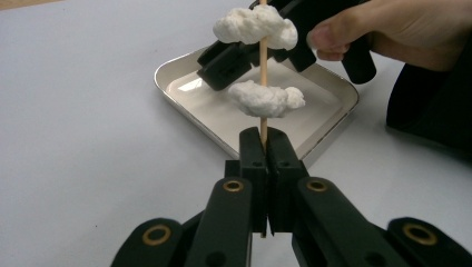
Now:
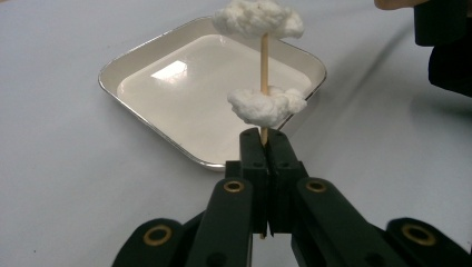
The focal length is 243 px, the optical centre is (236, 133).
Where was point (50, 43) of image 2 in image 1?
[106, 41]
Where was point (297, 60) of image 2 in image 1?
[332, 83]
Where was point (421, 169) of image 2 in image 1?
[445, 196]
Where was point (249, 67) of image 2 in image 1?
[287, 84]
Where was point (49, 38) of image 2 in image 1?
[105, 36]
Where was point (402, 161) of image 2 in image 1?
[427, 186]
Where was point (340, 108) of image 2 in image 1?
[369, 131]
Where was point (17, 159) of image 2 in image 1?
[78, 139]
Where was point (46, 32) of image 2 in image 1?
[102, 30]
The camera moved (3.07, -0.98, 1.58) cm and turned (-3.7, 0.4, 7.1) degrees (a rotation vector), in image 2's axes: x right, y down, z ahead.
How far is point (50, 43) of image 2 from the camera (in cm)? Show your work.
Same point in image 1: (106, 41)
Lens distortion: small
With the camera's turn undone = (106, 41) rotated by (3.7, -0.4, -7.1) degrees = (89, 40)
Parallax in x = 89 - 50 = 39 px
Pixels from centre = 89 - 236 = -147 px
Depth = (focal length · move right - pixels from centre · move ahead) / parallax = (243 · 3.07 - (-147) · 1.58) / 39 = (746.01 - (-232.26)) / 39 = 978.27 / 39 = 25.1 cm
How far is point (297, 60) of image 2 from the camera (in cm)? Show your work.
Same point in image 1: (332, 83)
Lens distortion: small
With the camera's turn undone = (332, 83) rotated by (3.7, -0.4, -7.1) degrees = (324, 55)
Parallax in x = 324 - 297 = 27 px
Pixels from centre = 324 - 236 = 88 px
Depth = (focal length · move right - pixels from centre · move ahead) / parallax = (243 · 3.07 - 88 · 1.58) / 27 = (746.01 - 139.04) / 27 = 606.97 / 27 = 22.5 cm
